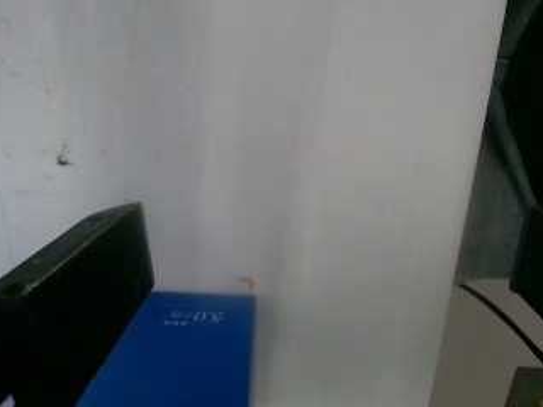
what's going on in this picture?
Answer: a close-up looking down at a pale, slightly marked surface with a blue printed item on it and dark gripper fingers at the sides.
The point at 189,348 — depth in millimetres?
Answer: ~198 mm
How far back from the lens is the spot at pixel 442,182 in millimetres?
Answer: ~234 mm
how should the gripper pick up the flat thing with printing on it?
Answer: gently, by its edges
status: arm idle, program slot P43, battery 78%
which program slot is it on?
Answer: slot P43
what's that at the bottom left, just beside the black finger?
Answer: it's a flat blue rectangular item with small pale printing on it.
